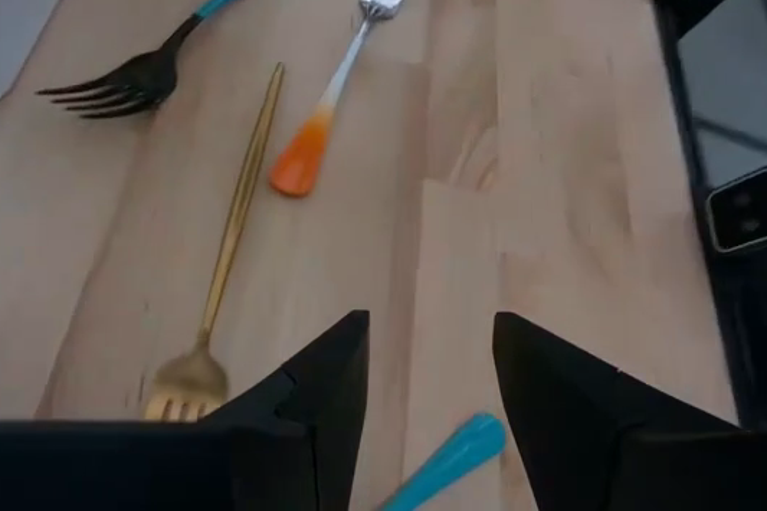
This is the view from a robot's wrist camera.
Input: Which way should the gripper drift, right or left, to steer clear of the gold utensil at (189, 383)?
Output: right
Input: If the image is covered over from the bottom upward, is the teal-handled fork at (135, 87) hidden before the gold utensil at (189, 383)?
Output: no
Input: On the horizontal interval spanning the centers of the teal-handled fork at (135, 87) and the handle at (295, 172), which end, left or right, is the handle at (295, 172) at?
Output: right
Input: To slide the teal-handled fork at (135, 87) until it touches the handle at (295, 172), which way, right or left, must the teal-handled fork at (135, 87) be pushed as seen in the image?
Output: right
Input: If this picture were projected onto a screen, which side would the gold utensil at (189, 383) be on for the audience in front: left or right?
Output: left
